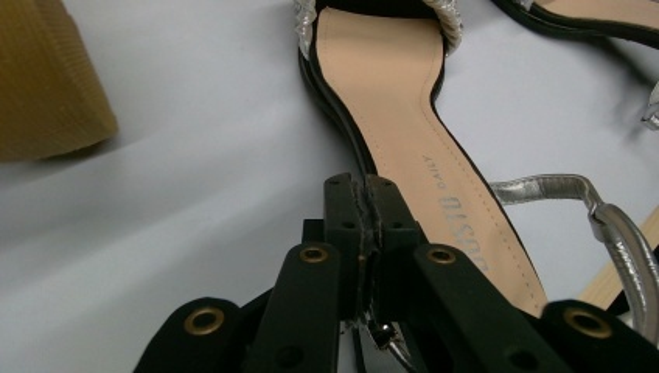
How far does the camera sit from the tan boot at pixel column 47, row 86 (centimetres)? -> 8.9
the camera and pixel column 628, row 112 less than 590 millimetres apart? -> yes
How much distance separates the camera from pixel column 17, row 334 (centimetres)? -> 11.3
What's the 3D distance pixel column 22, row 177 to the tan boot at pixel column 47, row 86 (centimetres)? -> 6.5
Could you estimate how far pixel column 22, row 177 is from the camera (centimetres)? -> 13.1
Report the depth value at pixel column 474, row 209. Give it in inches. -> 4.8
